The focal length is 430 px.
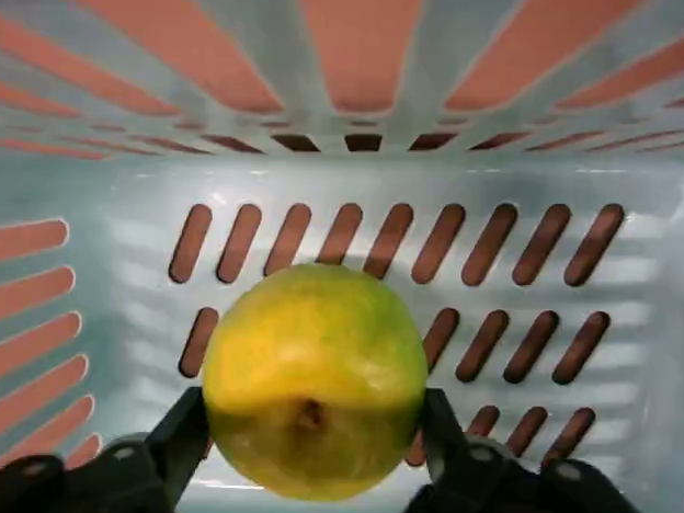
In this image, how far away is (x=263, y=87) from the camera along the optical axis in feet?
0.220

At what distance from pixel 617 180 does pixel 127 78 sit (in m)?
0.181

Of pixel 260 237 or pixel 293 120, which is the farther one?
pixel 260 237

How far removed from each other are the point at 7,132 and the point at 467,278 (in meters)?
0.164

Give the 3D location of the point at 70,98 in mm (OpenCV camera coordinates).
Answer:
(-47, -27, 73)

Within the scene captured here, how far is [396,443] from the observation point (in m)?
0.129

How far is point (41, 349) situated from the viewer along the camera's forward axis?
0.159 m

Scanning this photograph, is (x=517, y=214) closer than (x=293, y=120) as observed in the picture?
No

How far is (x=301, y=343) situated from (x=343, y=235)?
0.073 m

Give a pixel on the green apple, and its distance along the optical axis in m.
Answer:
(315, 378), 0.120 m

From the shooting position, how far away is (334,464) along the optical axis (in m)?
0.127

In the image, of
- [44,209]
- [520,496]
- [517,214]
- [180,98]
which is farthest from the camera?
[517,214]

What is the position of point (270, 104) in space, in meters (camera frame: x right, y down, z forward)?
(-0.013, -0.028, 0.079)

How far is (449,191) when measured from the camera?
0.178 m

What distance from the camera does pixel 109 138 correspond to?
0.376ft

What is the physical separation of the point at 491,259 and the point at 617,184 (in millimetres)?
58

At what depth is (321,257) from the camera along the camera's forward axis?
0.187m

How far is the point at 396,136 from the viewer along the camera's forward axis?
11.5 cm
